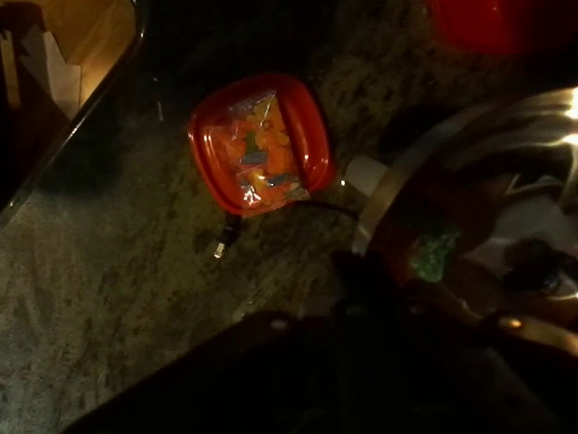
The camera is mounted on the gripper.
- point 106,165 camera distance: 62.7 cm
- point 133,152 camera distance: 62.8 cm
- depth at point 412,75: 66.0 cm
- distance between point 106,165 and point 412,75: 38.3 cm
